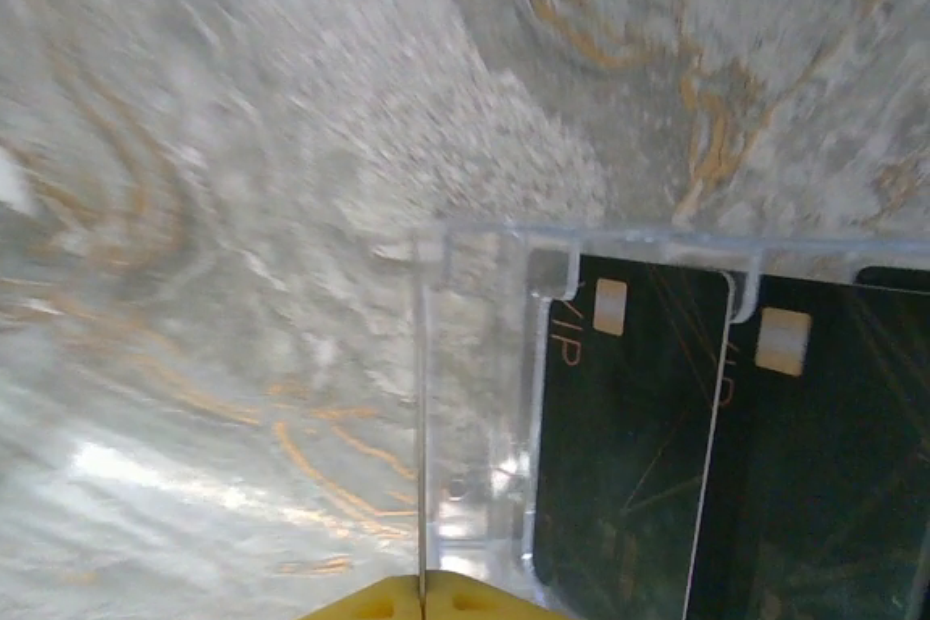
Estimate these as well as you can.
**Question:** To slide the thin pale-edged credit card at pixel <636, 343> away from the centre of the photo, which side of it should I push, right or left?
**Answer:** Left

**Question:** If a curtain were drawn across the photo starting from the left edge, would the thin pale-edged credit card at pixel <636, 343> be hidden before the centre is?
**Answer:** No

